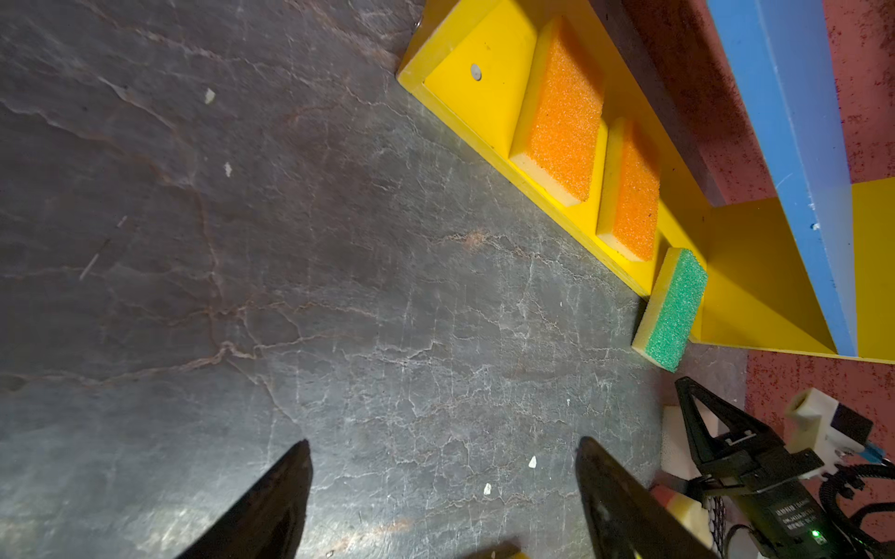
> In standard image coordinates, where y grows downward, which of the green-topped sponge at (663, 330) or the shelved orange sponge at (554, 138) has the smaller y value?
the shelved orange sponge
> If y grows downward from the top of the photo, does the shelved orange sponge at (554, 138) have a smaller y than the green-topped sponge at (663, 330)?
yes
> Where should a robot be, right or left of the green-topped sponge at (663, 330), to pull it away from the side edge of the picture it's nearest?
left
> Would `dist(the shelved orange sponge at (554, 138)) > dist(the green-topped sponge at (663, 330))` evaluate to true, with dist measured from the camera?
no
